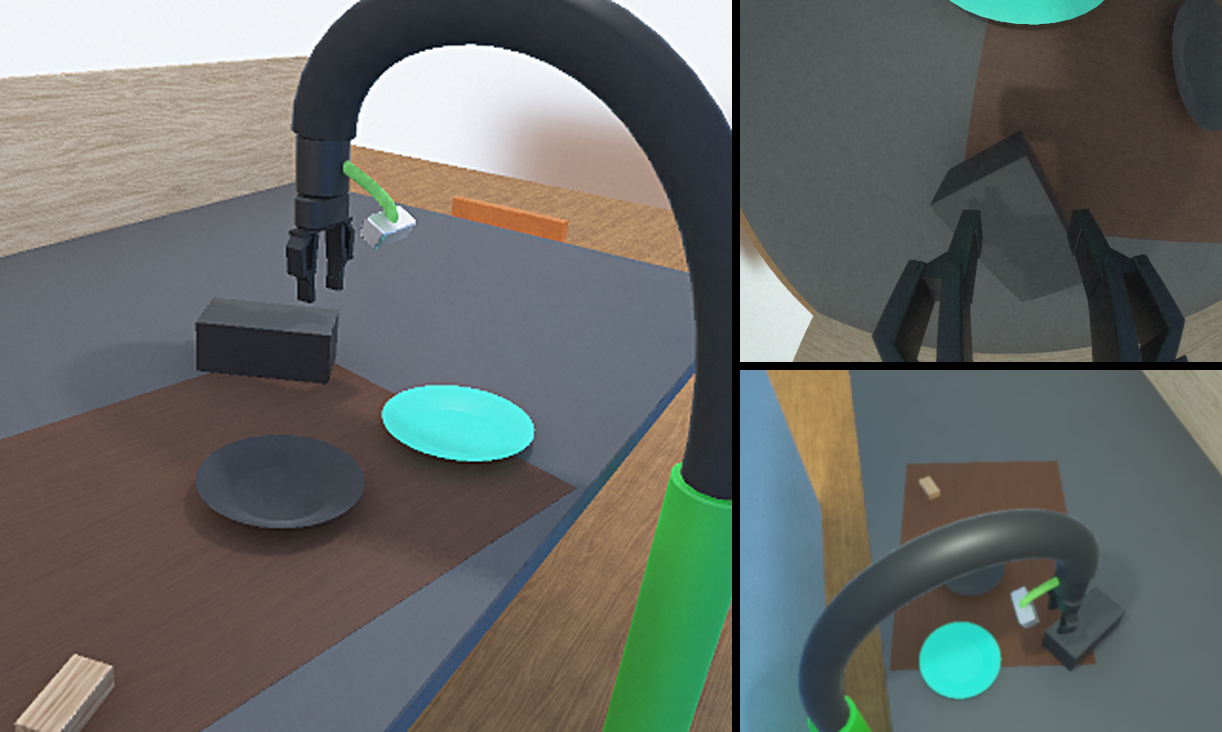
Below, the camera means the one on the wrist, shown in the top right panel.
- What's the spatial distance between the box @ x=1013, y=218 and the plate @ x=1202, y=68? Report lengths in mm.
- 270 mm
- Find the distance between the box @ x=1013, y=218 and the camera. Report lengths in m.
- 0.161 m
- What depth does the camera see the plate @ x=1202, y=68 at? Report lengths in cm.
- 11.9 cm
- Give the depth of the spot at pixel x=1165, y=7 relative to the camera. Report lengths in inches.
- 4.1 in
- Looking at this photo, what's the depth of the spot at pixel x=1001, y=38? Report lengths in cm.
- 15.5 cm
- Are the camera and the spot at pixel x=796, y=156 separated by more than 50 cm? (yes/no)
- no
